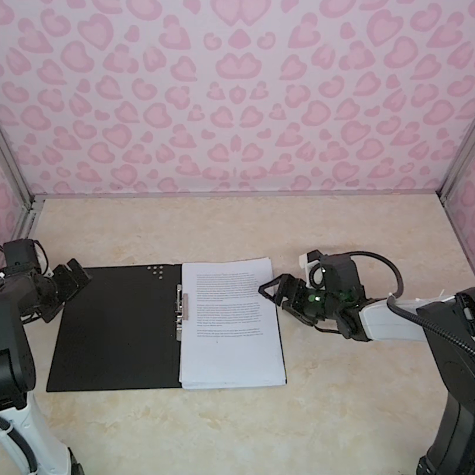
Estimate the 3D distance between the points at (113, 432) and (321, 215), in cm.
74.0
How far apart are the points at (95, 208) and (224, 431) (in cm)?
68.4
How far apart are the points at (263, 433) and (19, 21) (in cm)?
95.7
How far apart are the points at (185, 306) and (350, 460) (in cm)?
44.3
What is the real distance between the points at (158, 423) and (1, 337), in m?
0.432
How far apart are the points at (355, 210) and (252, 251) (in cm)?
32.3
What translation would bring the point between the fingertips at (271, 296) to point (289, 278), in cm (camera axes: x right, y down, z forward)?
2.6, -4.9, -8.3
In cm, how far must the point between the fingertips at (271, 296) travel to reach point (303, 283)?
10.7
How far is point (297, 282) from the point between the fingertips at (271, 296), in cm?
11.0
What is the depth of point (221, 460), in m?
0.806
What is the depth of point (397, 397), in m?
0.875
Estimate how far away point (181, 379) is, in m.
0.888
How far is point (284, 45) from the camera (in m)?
0.953
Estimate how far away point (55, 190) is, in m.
1.265
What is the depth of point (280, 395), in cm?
87.8
